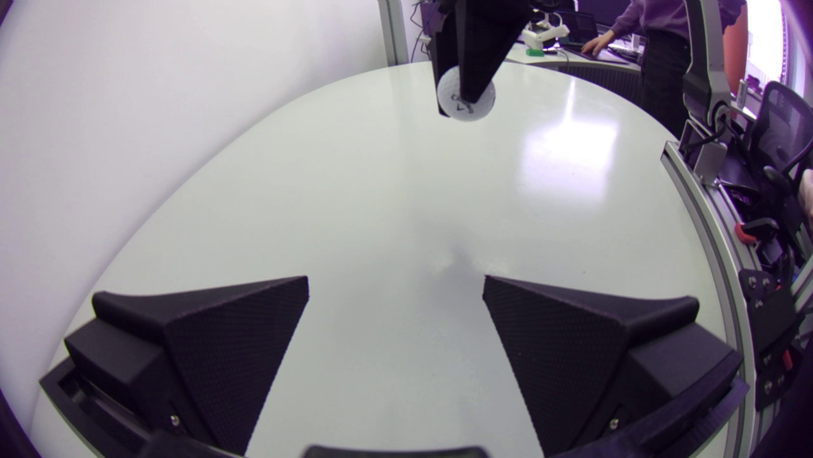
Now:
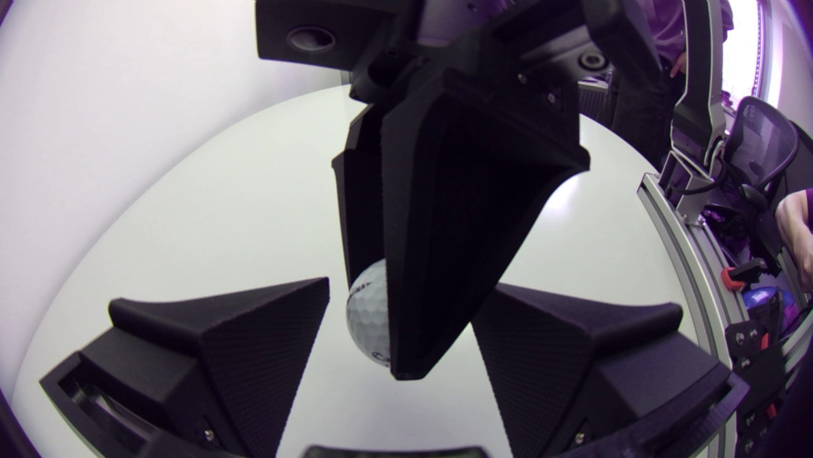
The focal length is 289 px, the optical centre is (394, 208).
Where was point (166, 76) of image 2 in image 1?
[224, 58]
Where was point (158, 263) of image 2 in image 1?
[231, 216]
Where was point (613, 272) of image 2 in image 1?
[638, 219]
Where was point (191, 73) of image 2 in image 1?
[247, 56]
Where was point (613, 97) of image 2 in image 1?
[642, 77]
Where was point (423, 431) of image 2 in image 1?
[483, 333]
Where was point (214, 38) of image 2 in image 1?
[266, 24]
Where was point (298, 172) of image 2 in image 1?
[361, 138]
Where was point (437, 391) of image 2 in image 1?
hidden
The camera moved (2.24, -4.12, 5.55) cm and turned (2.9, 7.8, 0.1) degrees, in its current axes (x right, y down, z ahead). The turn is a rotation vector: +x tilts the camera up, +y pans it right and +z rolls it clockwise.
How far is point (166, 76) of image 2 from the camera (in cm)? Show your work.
Same point in image 1: (224, 58)
Lens distortion: too large to triangulate
Depth: about 42.2 cm
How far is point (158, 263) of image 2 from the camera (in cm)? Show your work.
Same point in image 1: (231, 216)
Lens distortion: too large to triangulate
Depth: about 27.3 cm
